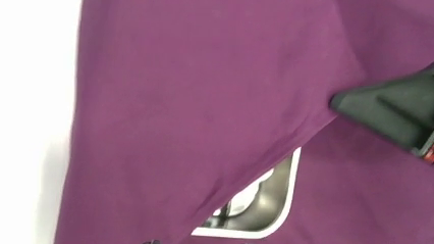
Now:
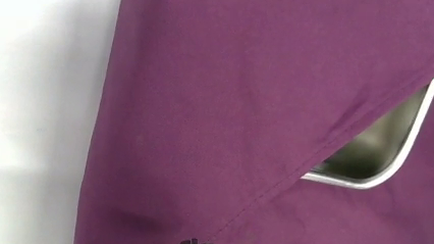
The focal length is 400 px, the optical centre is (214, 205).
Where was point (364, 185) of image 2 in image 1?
[258, 234]
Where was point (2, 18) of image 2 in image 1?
[16, 167]
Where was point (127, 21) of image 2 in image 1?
[84, 158]
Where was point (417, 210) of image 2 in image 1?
out of view
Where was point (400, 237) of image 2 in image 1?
out of view
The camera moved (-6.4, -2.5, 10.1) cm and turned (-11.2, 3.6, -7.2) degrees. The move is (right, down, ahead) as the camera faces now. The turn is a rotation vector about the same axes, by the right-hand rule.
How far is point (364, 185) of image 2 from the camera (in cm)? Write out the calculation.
Match in image 1: (258, 234)
Lens distortion: small
Without the rotation = (258, 234) rotated by (11.2, -3.6, 7.2) degrees = (234, 159)
Parallax in x = 234 - 364 = -130 px
Pixels from centre = 234 - 214 = 20 px
Depth = (focal length * move right - pixels from centre * move ahead) / parallax = (400 * (-6.4) - 20 * 10.1) / (-130) = (-2560 - 202) / (-130) = -2762 / (-130) = 21.2 cm
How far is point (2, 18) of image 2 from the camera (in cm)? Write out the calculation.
Match in image 1: (16, 167)
Lens distortion: small
Without the rotation = (16, 167) rotated by (11.2, -3.6, 7.2) degrees = (-14, 54)
Parallax in y = 54 - 18 = 36 px
Pixels from centre = 54 - 205 = -151 px
Depth = (focal length * move down - pixels from centre * move ahead) / parallax = (400 * (-2.5) - (-151) * 10.1) / 36 = (-1000 - (-1525.1)) / 36 = 525.1 / 36 = 14.6 cm
